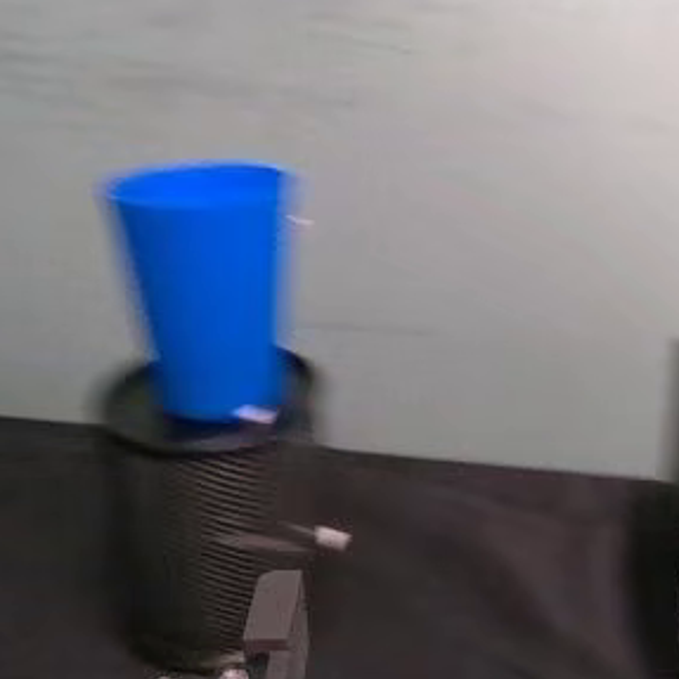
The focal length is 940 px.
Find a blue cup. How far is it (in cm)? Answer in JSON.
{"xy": [204, 242], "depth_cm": 29.5}
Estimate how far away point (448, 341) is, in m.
0.746
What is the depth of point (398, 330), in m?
0.752
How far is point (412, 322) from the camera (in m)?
0.747
